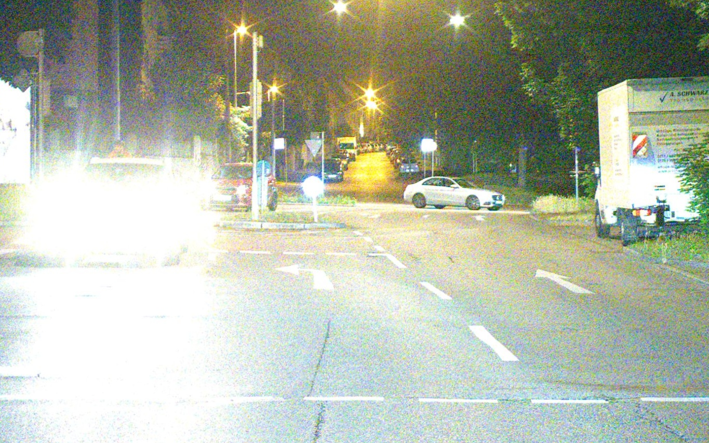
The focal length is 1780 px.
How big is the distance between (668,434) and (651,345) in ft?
16.8

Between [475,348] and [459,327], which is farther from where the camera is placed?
[459,327]

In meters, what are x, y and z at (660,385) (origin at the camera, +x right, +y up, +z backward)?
(2.15, -1.14, -12.52)

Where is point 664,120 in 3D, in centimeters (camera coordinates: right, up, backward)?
(549, 177, -3138)

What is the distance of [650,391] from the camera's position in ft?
40.2

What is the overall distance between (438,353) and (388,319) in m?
2.90

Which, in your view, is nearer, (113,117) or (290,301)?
(290,301)

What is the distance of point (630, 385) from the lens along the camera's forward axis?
12472 mm

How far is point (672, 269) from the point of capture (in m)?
26.8

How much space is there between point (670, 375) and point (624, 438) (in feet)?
10.3

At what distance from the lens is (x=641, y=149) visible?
31477mm

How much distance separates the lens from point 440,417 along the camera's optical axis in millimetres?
10878

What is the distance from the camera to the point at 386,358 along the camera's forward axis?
14083 mm

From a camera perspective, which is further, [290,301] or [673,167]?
[673,167]

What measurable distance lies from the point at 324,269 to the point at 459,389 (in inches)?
505

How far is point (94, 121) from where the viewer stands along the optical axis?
68645mm

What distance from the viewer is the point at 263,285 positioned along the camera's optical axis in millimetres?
21761

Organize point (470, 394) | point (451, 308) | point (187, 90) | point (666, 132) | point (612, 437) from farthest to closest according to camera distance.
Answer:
1. point (187, 90)
2. point (666, 132)
3. point (451, 308)
4. point (470, 394)
5. point (612, 437)

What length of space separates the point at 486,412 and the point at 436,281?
11.9 metres

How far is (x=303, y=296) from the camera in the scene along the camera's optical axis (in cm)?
2008

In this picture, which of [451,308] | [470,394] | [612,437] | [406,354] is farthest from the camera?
[451,308]

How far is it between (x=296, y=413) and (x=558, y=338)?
5.48 m

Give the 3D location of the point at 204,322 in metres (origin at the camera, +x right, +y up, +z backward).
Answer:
(-1.41, -0.95, -16.80)
